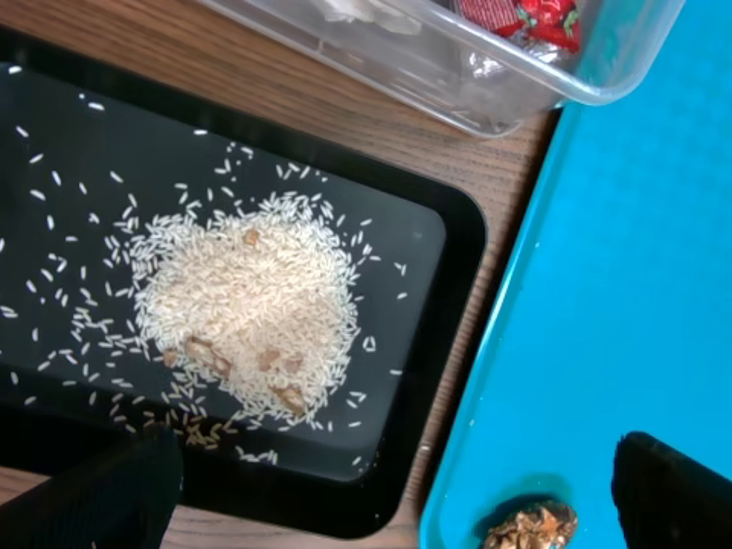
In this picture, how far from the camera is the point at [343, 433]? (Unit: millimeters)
about 283 millimeters

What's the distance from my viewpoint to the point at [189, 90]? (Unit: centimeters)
about 26.2 centimeters

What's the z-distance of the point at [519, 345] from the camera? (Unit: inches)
about 11.3 inches

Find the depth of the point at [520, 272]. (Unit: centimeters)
about 28.1 centimeters

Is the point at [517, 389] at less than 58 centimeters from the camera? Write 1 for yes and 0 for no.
1

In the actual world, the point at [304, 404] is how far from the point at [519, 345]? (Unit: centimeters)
about 12.9 centimeters

